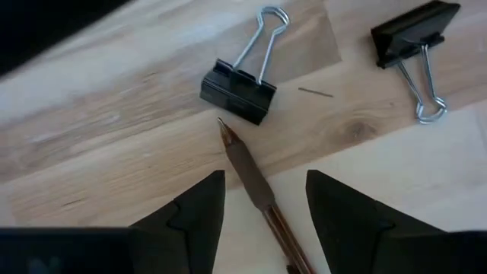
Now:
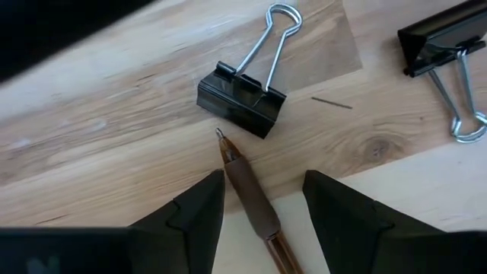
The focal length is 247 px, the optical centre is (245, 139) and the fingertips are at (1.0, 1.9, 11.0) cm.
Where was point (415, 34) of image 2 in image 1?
[384, 33]
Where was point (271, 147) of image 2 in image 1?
[265, 132]
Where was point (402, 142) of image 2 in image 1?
[376, 124]
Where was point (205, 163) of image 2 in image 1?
[209, 147]
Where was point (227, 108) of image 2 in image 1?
[226, 100]
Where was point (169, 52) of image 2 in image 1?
[172, 50]
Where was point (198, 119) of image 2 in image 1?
[201, 109]
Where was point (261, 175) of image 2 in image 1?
[258, 156]
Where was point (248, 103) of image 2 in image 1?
[244, 95]
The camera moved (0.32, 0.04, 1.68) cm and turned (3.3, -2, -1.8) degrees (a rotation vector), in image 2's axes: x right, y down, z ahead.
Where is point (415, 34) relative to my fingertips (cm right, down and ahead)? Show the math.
Same point in image 1: (384, 33)
Lens distortion: small
With the camera's turn undone = (384, 33) rotated by (-3.3, 2, 1.8) degrees = (395, 52)
Shift in x = 395 − 415 = -20 px
Pixels from centre = 395 − 245 = 150 px
Depth = (focal length × move right − pixels from centre × move ahead) ÷ shift = (247 × 0.32 − 150 × 1.68) ÷ (-20) = (79.04 − 252) ÷ (-20) = -172.96 ÷ (-20) = 8.6 cm
Right of the camera = (x − centre x) × depth ÷ focal length = (415 − 245) × 8.6 ÷ 247 = 5.9 cm
Down from the camera = (y − centre y) × depth ÷ focal length = (34 − 139) × 8.6 ÷ 247 = -3.7 cm
From the fingertips = (right, down, depth) − fingertips = (5.9, -3.7, 8.6) − (1.0, 1.9, 11.0) = (4.9, -5.6, -2.4) cm
Would the fingertips close on that exact spot? no
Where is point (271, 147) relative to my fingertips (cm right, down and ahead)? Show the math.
Same point in image 1: (265, 132)
Lens distortion: small
With the camera's turn undone = (265, 132) rotated by (-3.3, 2, 1.8) degrees = (274, 147)
Shift in x = 274 − 271 = 3 px, too small to triangulate
Depth ≈ 10.5 cm
Right of the camera = (x − centre x) × depth ÷ focal length = (271 − 245) × 10.5 ÷ 247 = 1.1 cm
Down from the camera = (y − centre y) × depth ÷ focal length = (147 − 139) × 10.5 ÷ 247 = 0.3 cm
From the fingertips = (right, down, depth) − fingertips = (1.1, 0.3, 10.5) − (1.0, 1.9, 11.0) = (0.1, -1.6, -0.5) cm
Would the fingertips close on that exact spot? maybe
